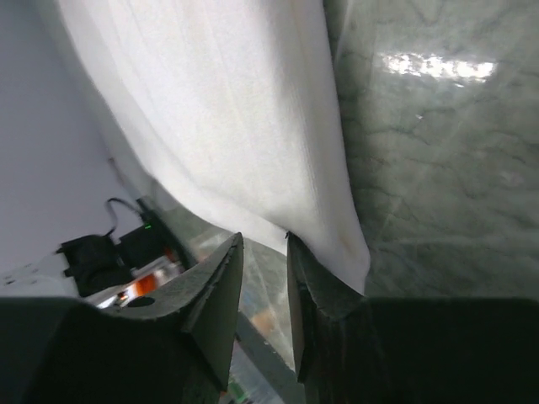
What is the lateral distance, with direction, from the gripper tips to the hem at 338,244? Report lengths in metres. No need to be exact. For the hem at 338,244: 0.03m right.
